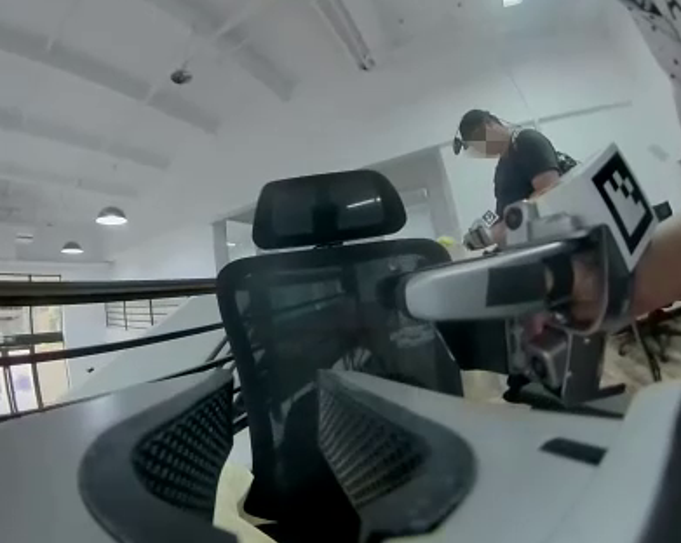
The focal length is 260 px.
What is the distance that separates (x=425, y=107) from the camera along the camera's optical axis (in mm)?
2620

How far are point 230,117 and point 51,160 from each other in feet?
11.127

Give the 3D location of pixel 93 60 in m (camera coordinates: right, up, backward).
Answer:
(-2.723, 2.467, -1.570)

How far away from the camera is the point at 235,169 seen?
11.955 ft

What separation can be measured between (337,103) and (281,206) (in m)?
3.096

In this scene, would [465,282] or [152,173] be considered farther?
[152,173]

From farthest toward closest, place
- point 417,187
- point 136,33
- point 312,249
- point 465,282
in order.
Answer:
point 417,187
point 136,33
point 312,249
point 465,282

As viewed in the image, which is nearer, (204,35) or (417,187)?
(204,35)

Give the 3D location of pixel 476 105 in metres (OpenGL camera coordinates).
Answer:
(1.528, 1.694, -2.442)

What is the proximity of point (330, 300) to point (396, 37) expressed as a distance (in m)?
3.379

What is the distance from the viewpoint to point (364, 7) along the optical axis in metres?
1.916

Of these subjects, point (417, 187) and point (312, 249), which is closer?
point (312, 249)

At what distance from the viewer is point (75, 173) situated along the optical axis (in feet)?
10.168

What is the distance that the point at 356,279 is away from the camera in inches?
23.72

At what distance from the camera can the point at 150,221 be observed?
15.232 feet

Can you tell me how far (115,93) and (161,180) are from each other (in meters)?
2.466

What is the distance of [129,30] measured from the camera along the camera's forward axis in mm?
1469

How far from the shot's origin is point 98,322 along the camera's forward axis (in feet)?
16.398

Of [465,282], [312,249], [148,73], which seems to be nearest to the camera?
[465,282]

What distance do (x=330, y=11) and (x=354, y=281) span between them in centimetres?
275.8

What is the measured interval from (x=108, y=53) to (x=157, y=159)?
2.530 m

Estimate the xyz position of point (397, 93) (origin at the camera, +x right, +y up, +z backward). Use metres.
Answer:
(0.758, 2.032, -2.703)

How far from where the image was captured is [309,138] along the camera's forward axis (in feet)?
10.348
